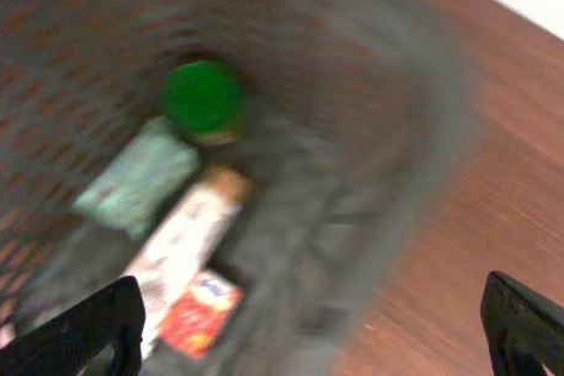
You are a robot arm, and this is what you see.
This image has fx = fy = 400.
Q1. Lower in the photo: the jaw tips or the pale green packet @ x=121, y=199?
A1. the jaw tips

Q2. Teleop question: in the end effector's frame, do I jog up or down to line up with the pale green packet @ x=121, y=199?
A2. down

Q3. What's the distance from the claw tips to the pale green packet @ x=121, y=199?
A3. 37 centimetres

